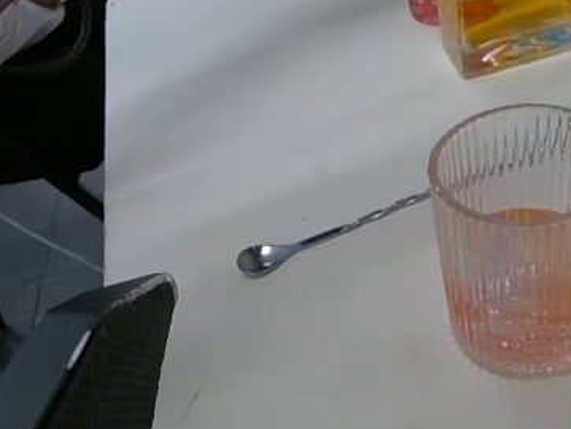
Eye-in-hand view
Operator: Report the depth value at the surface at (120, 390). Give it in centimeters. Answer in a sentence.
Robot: The camera is separated from the surface at (120, 390) by 7.8 cm.
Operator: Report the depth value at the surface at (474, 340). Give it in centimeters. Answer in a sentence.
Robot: The camera is separated from the surface at (474, 340) by 25.6 cm.
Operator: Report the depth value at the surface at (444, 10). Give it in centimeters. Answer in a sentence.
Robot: The camera is separated from the surface at (444, 10) by 43.1 cm.
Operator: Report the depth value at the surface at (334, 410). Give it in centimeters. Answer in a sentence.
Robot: The camera is separated from the surface at (334, 410) by 27.1 cm.
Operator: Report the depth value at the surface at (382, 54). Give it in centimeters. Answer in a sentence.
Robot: The camera is separated from the surface at (382, 54) by 47.9 cm.
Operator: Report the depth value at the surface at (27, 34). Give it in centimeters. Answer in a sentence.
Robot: The camera is separated from the surface at (27, 34) by 105.1 cm.
